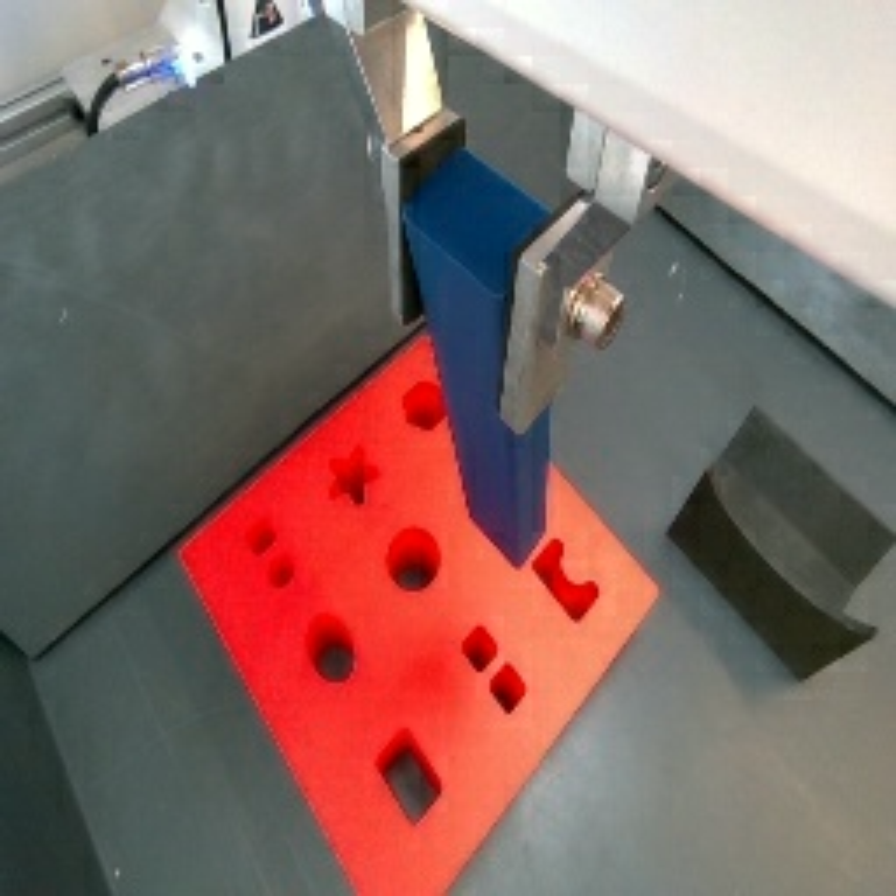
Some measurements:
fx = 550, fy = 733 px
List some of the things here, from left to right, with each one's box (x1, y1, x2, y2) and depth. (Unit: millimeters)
1. red shape sorting board: [182, 340, 658, 896]; 332 mm
2. black curved block: [668, 410, 896, 679]; 416 mm

